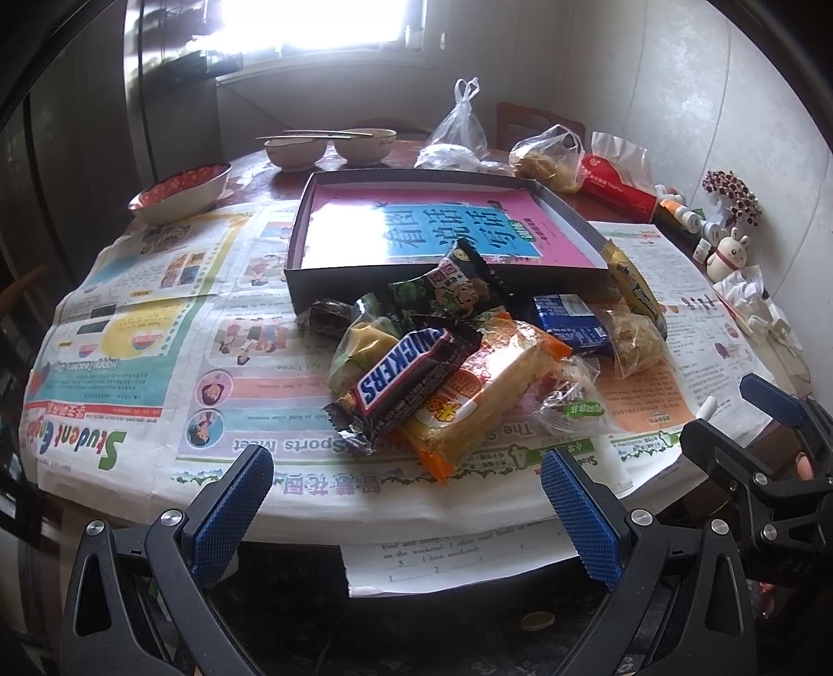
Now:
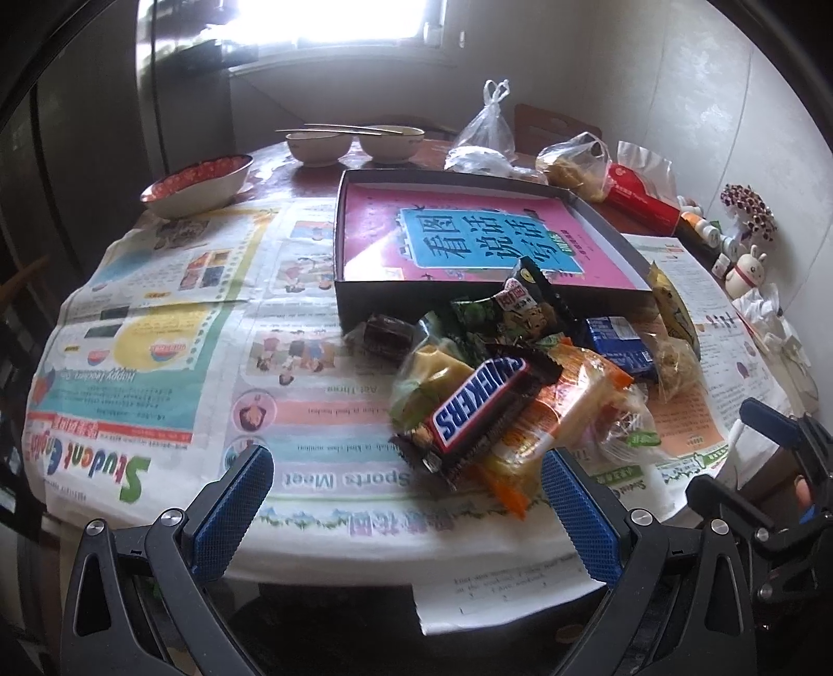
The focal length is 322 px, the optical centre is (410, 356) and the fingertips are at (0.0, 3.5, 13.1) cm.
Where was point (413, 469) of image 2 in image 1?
[341, 434]
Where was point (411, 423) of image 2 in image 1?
[343, 393]
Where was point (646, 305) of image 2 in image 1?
[608, 285]
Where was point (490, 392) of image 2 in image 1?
[410, 360]
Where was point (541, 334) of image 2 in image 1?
[475, 309]
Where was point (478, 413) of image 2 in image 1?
[397, 378]
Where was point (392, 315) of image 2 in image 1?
[335, 299]
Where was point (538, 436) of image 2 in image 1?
[461, 402]
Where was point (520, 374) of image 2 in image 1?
[440, 342]
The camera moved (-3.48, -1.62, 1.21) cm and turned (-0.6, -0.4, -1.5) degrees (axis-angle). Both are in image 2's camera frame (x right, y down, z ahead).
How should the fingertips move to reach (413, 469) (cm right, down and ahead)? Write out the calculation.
Same point in image 1: (341, 434)
Lens distortion: small
With the camera's turn undone = (341, 434) rotated by (0.6, 0.4, 1.5) degrees = (342, 429)
Shift in x = 342 - 413 = -71 px
Pixels from centre = 342 - 410 = -68 px
Depth = (focal length * move right - pixels from centre * move ahead) / shift = (322 * (-3.48) - (-68) * 1.21) / (-71) = (-1120.56 - (-82.28)) / (-71) = -1038.28 / (-71) = 14.6 cm
Right of the camera ≈ 0.2 cm
Down from the camera ≈ 5.4 cm
From the fingertips = (right, down, depth) - fingertips = (0.2, 5.4, 14.6) - (0.0, 3.5, 13.1) = (0.2, 1.9, 1.5) cm
If I closed now, would that point be between the fingertips? no
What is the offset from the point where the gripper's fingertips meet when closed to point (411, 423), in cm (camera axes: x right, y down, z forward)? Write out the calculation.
Same point in image 1: (343, 393)
Lens distortion: small
With the camera's turn undone = (343, 393) rotated by (0.6, 0.4, 1.5) degrees = (345, 388)
Shift in x = 345 - 411 = -66 px
Pixels from centre = 345 - 410 = -65 px
Depth = (focal length * move right - pixels from centre * move ahead) / shift = (322 * (-3.48) - (-65) * 1.21) / (-66) = (-1120.56 - (-78.65)) / (-66) = -1041.91 / (-66) = 15.8 cm
Right of the camera = (x - centre x) * depth / focal length = (411 - 410) * 15.8 / 322 = 0.0 cm
Down from the camera = (y - centre y) * depth / focal length = (423 - 356) * 15.8 / 322 = 3.3 cm
From the fingertips = (right, down, depth) - fingertips = (0.0, 3.3, 15.8) - (0.0, 3.5, 13.1) = (0.0, -0.2, 2.7) cm
If I closed now, would that point be between the fingertips? no
